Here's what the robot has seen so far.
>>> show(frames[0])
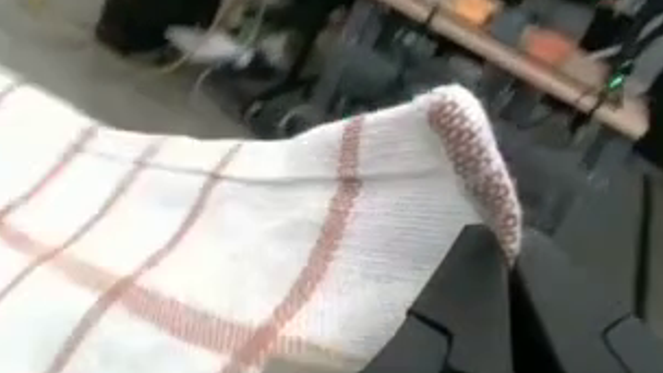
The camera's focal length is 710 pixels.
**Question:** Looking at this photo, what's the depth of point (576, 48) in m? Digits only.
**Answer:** 3.33

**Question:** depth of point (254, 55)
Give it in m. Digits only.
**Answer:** 3.78

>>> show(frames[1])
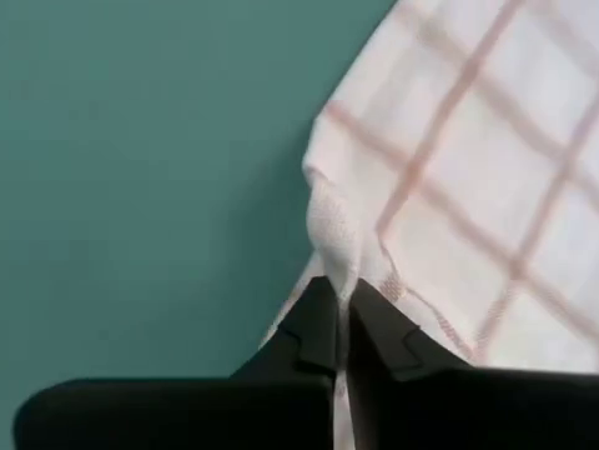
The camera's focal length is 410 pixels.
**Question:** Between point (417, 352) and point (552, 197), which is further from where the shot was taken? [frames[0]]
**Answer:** point (552, 197)

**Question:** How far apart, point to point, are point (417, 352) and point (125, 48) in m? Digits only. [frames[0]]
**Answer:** 3.88

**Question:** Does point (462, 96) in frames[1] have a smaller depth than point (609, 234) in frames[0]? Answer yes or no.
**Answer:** yes

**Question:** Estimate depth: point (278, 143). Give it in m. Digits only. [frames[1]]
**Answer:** 0.17

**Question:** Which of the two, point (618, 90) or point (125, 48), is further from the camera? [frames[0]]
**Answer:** point (125, 48)

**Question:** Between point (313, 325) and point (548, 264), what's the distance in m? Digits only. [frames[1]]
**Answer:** 0.15

